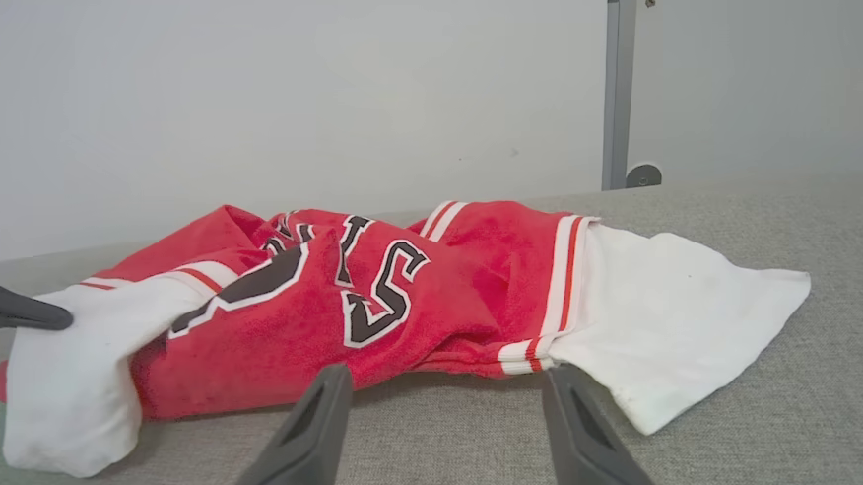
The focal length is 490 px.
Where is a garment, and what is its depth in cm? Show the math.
Location: (497, 290)
Endpoints: (12, 352), (808, 291)
Apparent size = √((808 - 12)² + (352 - 291)²) = 798 px
True size ≈ 36.7 cm
Depth = focal length · true size / apparent size = 490 · 36.7 / 798 = 22.5 cm
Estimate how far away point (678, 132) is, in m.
0.600
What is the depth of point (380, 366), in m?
0.194
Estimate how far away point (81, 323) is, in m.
0.215
